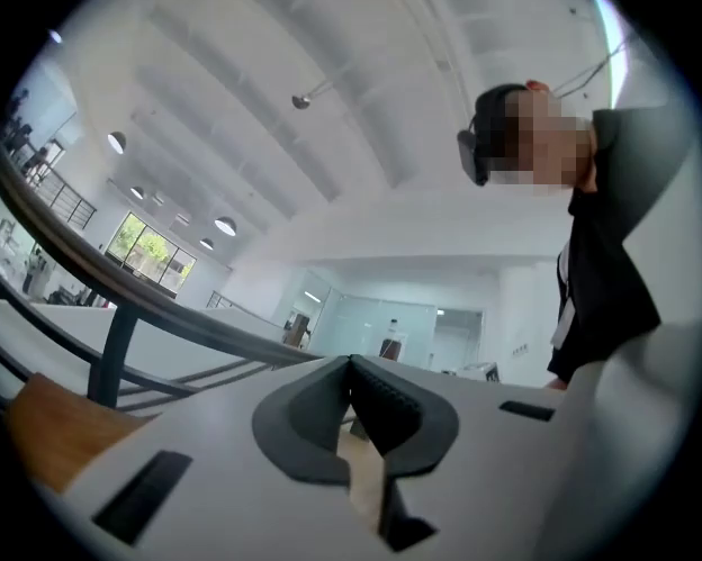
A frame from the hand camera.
Query: How far away from the viewer does the spot at (x=240, y=220) sit in cm? Roughly is fine. Write numbers in words.
Result: four hundred fifty-two centimetres
Query: What's the z-distance of the spot at (x=249, y=233) from the camera in cm? Roughly is fine. Write numbers in words.
Result: five hundred three centimetres
Query: Which has the larger distance to the camera, the spot at (x=492, y=306) or the spot at (x=402, y=310)?
Result: the spot at (x=402, y=310)
Query: Check which of the spot at (x=300, y=233) and the spot at (x=318, y=274) is farther from the camera.
Result: the spot at (x=318, y=274)
Query: Is it more than 600 centimetres from the camera to the spot at (x=335, y=305)?
Result: no
Query: How far off is the spot at (x=318, y=274) from the spot at (x=492, y=306) in cm? Roughly is fine. Write numbers in words.
Result: three hundred eighty-one centimetres
